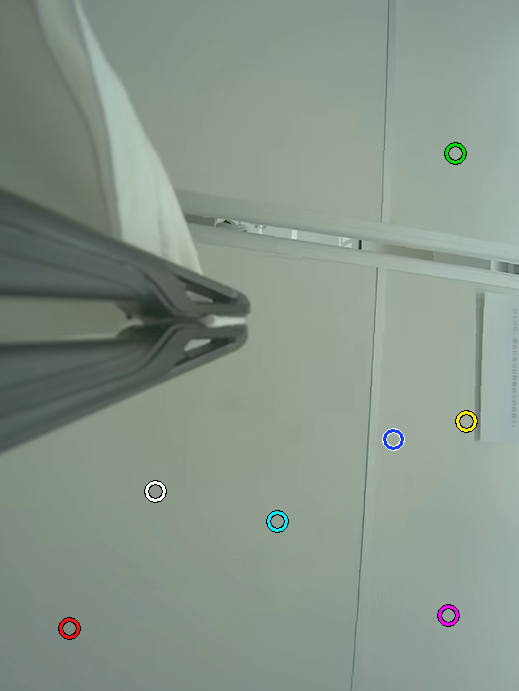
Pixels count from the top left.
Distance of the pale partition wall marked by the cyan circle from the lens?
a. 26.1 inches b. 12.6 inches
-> a. 26.1 inches
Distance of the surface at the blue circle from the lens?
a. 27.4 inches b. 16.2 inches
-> a. 27.4 inches
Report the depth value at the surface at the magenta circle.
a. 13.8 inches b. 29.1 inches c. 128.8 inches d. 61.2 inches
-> b. 29.1 inches
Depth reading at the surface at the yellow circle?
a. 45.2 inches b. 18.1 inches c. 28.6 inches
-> c. 28.6 inches
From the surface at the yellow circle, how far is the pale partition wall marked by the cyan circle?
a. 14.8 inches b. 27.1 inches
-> a. 14.8 inches
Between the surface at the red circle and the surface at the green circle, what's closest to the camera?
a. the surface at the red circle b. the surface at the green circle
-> a. the surface at the red circle
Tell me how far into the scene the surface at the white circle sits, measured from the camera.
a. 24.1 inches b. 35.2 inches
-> a. 24.1 inches
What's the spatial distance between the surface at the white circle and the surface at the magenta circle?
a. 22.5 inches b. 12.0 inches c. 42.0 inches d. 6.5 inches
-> a. 22.5 inches
